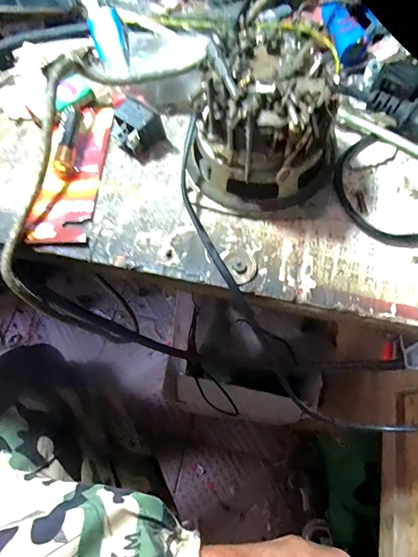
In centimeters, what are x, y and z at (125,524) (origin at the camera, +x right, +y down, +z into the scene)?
(-6.0, 17.9, 25.6)

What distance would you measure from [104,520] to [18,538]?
0.054 m

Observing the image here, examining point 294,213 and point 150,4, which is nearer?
point 294,213

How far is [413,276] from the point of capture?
0.208 m

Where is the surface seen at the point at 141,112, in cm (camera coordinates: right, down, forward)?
(-4.6, -11.3, 23.9)

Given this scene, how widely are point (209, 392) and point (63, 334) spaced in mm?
591

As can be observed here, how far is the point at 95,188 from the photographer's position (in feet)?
0.796

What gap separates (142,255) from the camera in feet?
0.729

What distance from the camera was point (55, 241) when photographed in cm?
22.6

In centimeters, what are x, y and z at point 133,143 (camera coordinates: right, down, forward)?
(-5.2, -9.4, 24.5)

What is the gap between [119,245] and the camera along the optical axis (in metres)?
0.226

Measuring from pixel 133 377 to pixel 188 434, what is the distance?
0.232m

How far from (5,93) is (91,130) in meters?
0.085

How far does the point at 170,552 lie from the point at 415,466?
9.05 inches

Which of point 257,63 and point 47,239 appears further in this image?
point 47,239

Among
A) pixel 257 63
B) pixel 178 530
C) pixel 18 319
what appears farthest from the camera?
pixel 18 319

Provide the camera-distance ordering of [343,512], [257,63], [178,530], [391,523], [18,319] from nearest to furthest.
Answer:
1. [257,63]
2. [178,530]
3. [391,523]
4. [343,512]
5. [18,319]

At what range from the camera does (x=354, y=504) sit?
1.858 feet

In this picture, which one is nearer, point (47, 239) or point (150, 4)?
point (47, 239)

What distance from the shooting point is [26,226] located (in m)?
0.226

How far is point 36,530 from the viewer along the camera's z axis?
23.5cm

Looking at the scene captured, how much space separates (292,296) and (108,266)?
0.378 ft

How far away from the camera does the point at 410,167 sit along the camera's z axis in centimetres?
24.0
